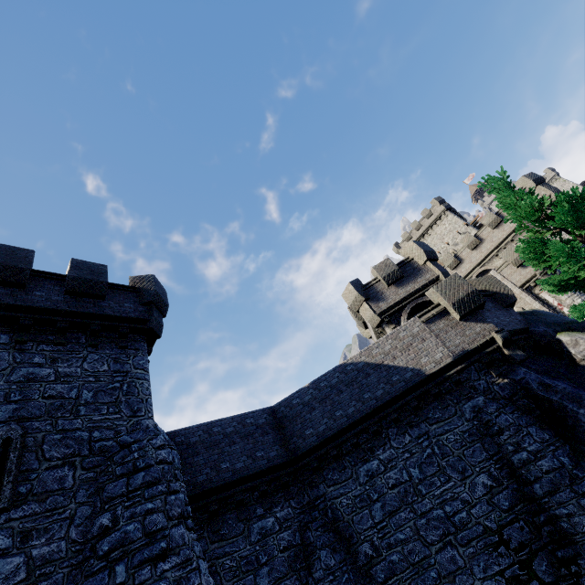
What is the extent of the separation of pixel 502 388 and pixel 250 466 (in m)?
10.6

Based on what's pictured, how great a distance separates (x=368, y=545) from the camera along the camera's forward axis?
10734 millimetres

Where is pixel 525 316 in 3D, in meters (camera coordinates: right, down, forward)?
(11.50, 1.20, 14.46)

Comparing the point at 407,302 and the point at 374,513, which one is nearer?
the point at 374,513

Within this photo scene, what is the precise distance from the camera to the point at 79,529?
721 centimetres

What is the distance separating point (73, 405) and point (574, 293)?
34.2 m

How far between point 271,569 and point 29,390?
32.6 feet

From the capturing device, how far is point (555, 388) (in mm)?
10453

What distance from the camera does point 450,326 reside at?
13211 mm

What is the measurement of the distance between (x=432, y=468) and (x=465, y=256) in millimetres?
29958

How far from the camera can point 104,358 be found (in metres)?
10.9

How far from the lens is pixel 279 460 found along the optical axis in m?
12.6

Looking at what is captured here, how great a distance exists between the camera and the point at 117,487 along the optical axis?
8039mm

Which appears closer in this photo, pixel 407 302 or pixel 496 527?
pixel 496 527

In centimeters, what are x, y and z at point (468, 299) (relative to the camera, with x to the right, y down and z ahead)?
(781, 30, 1298)

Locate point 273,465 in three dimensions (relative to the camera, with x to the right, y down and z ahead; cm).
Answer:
(-79, 728, 1229)

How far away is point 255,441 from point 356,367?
18.4ft

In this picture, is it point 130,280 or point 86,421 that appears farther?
point 130,280

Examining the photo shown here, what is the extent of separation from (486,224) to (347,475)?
32.5m

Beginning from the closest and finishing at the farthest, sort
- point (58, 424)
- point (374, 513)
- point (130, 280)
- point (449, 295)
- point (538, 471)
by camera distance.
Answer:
1. point (58, 424)
2. point (538, 471)
3. point (374, 513)
4. point (449, 295)
5. point (130, 280)

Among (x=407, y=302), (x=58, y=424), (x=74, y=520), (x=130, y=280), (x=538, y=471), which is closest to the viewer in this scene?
(x=74, y=520)

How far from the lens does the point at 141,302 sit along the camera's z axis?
13188 millimetres

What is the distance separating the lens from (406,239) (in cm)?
5372
